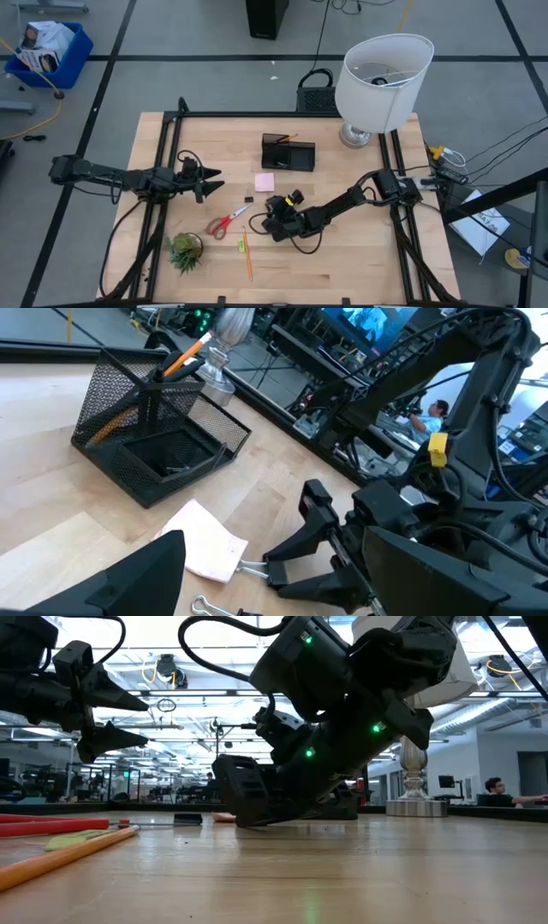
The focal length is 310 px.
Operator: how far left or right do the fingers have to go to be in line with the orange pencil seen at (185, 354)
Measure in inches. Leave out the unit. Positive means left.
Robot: +2.9
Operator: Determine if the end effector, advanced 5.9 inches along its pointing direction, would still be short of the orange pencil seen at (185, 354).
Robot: Yes
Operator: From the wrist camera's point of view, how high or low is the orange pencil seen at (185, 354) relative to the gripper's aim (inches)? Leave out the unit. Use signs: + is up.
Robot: +2.9
